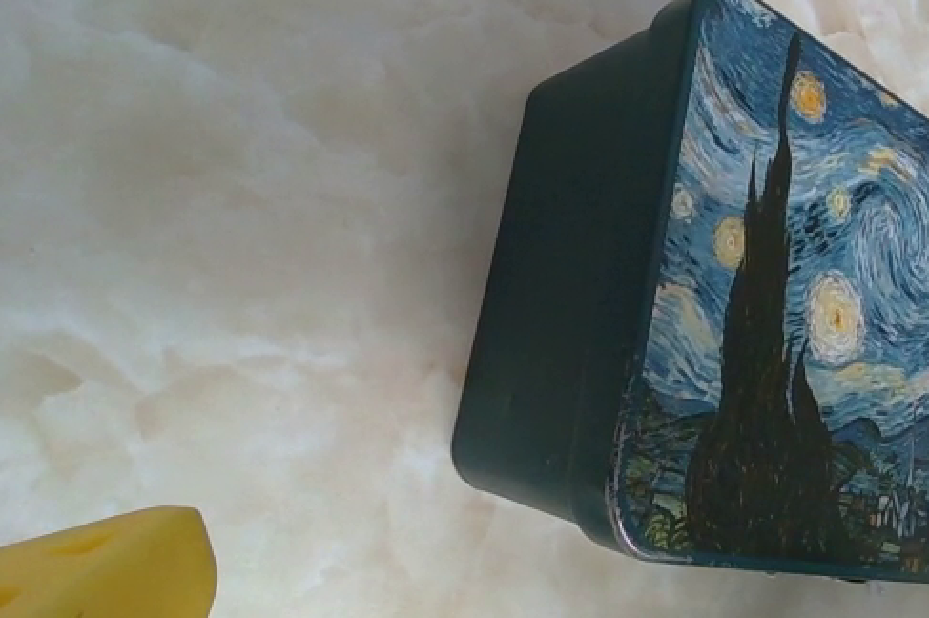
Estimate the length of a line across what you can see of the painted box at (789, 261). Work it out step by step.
Actual size ~ 12.7 cm
Edge pixels: (722, 566), (835, 55)
Size in the image = sqrt((835 - 722)**2 + (566 - 55)**2) = 523 px
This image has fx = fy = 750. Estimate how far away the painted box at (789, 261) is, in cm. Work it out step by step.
Distance from the camera = focal length * actual size / size in the image = 750 * 12.7 / 523 = 18.2 cm
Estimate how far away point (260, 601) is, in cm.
17.3
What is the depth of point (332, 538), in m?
0.18
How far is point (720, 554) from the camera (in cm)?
15.7
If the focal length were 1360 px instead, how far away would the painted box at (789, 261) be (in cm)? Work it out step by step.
Distance from the camera = focal length * actual size / size in the image = 1360 * 12.7 / 523 = 33.0 cm
